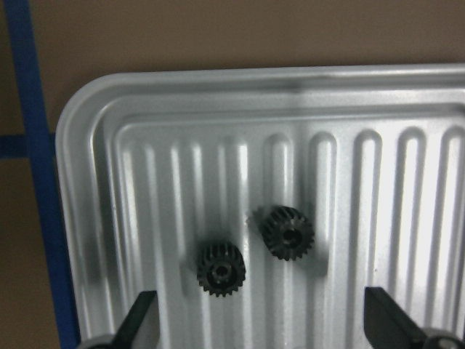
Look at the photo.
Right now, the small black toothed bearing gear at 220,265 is 0.025 m from the gripper tips.
